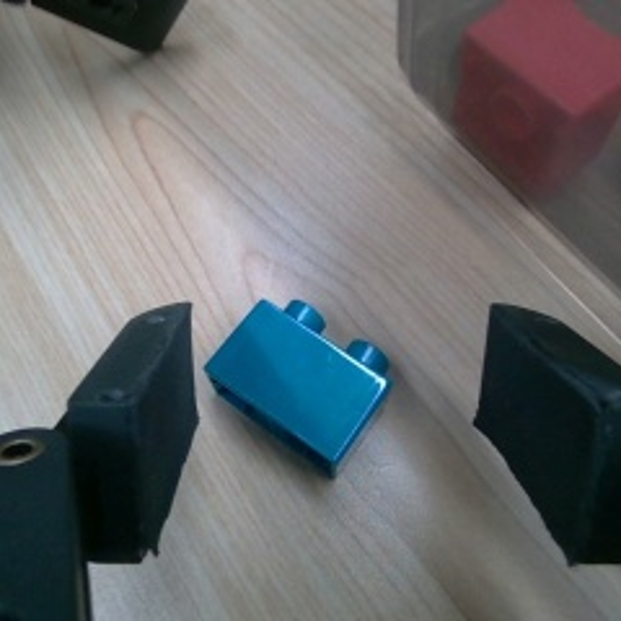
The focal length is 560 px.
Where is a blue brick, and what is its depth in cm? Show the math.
Location: (301, 384)
Opposite edges: (239, 327), (368, 423)
Size in the image = sqrt((368 - 239)^2 + (423 - 327)^2) = 161 px
Physical size: about 3.1 cm
Distance = focal length * physical size / size in the image = 560 * 3.1 / 161 = 10.8 cm
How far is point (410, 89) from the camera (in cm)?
15.9
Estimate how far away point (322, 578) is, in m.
0.10
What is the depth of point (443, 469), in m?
0.11
